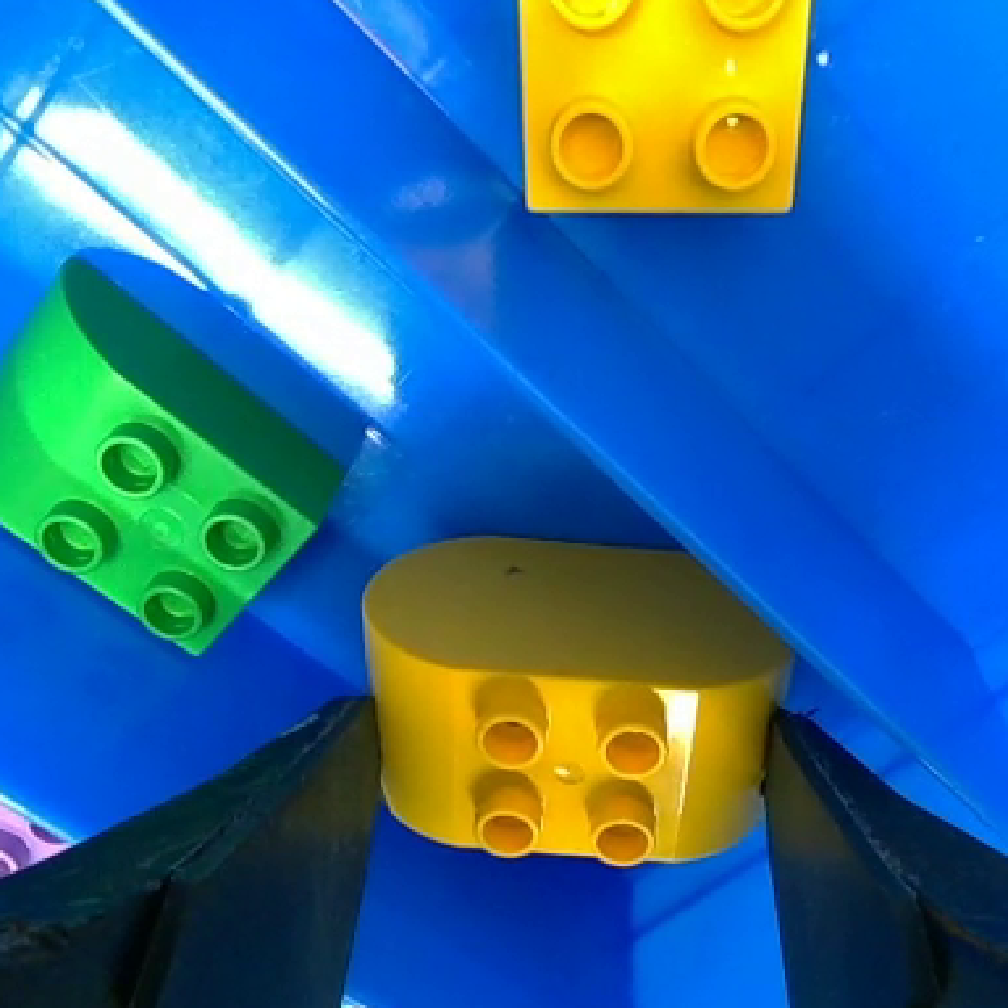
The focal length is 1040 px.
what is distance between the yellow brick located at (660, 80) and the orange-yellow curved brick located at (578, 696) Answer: I'd say 72mm.
